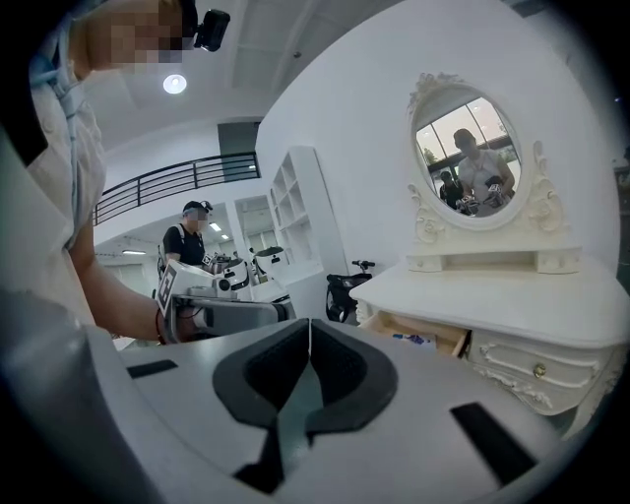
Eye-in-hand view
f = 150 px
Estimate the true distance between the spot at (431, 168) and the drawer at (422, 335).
704 mm
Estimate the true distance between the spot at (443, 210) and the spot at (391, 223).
321 mm
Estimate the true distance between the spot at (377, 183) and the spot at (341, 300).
774 mm
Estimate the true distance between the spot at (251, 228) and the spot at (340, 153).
3507 mm
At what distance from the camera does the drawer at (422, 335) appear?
394 mm
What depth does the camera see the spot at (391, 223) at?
823 mm
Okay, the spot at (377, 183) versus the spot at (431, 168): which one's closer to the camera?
The spot at (431, 168)
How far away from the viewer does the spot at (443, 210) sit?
521 mm
